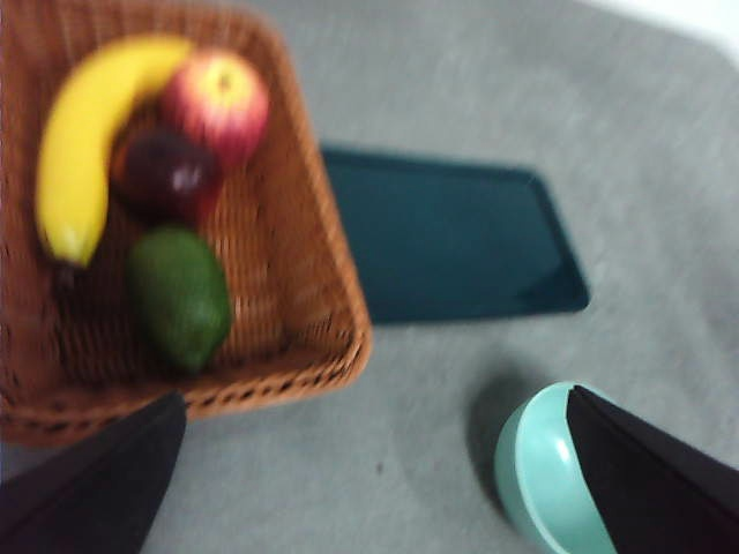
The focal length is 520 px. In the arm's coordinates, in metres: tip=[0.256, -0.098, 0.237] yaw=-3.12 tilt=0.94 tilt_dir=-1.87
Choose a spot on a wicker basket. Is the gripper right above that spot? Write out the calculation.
Wicker basket: at (77, 369)
Where the gripper would land: (223, 505)
Offset right in the picture: about -0.090 m
Offset up in the picture: about 0.064 m
Picture right, in the arm's axes = (cos(yaw), sin(yaw)) = (cos(-3.12), sin(-3.12)) = (-1.000, -0.022)
Picture up, in the arm's axes = (-sin(yaw), cos(yaw)) = (0.022, -1.000)
Move = offset right * picture right + offset up * picture up = -0.090 * (-1.000, -0.022) + 0.064 * (0.022, -1.000) = (0.091, -0.062) m
Target = tip + move = (0.256, -0.098) + (0.091, -0.062) = (0.347, -0.160) m
Length of the move = sqrt(0.091^2 + (-0.062)^2) = 0.110 m
Lined up (within 0.02 m)? 0.110 >= 0.02, so no
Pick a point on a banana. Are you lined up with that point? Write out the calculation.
Banana: at (132, 68)
Where the gripper would land: (223, 505)
Offset right in the picture: about -0.103 m
Offset up in the picture: about 0.246 m
Picture right, in the arm's axes = (cos(yaw), sin(yaw)) = (cos(-3.12), sin(-3.12)) = (-1.000, -0.022)
Picture up, in the arm's axes = (-sin(yaw), cos(yaw)) = (0.022, -1.000)
Move = offset right * picture right + offset up * picture up = -0.103 * (-1.000, -0.022) + 0.246 * (0.022, -1.000) = (0.108, -0.244) m
Target = tip + move = (0.256, -0.098) + (0.108, -0.244) = (0.364, -0.342) m
Length of the move = sqrt(0.108^2 + (-0.244)^2) = 0.267 m
Lined up (within 0.02 m)? 0.267 >= 0.02, so no
